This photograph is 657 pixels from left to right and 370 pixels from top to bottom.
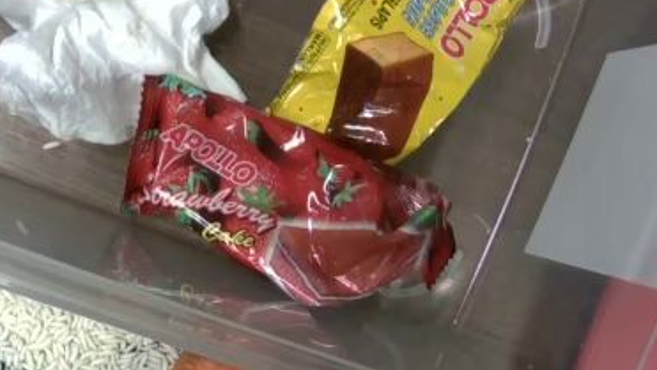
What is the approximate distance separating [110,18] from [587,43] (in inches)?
7.24

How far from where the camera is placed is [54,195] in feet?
0.64

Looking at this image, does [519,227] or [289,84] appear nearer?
[289,84]

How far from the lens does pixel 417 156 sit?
236 millimetres

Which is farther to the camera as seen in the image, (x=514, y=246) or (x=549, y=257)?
(x=514, y=246)

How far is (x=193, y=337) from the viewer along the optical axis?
0.13 meters

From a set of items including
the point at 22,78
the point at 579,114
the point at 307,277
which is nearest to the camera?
the point at 22,78

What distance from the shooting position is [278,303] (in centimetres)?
18.4

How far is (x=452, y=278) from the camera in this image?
24.2cm

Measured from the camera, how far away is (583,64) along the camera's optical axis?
0.801 feet

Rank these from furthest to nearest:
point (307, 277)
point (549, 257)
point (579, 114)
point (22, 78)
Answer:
point (579, 114) > point (549, 257) > point (307, 277) > point (22, 78)

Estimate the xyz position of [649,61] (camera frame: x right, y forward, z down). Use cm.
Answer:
(10.7, 21.0, -4.1)

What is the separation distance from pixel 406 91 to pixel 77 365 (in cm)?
15.1

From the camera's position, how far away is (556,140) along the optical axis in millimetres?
246

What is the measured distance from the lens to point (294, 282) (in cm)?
18.2

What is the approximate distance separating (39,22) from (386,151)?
0.11 m

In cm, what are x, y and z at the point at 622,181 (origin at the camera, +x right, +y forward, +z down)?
(9.5, 19.9, -0.1)

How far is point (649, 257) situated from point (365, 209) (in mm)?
84

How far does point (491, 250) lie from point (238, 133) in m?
0.12

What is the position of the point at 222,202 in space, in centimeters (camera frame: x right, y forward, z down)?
(-3.5, 18.4, 0.6)

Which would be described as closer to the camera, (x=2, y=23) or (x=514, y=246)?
(x=2, y=23)

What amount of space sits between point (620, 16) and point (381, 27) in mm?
103

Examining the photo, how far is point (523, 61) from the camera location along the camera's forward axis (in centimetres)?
24.9
